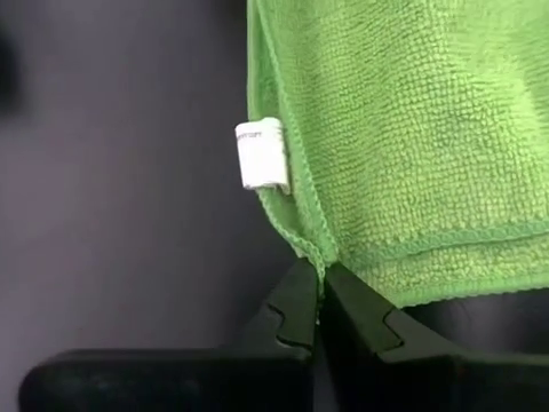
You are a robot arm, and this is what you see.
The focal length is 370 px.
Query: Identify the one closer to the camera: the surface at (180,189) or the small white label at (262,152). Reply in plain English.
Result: The small white label at (262,152) is closest.
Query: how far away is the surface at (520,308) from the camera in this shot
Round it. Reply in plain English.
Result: The depth is 0.10 meters.
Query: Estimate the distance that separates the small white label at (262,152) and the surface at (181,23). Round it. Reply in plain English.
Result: I get 0.07 meters.
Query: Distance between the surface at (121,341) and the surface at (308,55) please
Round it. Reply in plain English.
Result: ~0.13 meters
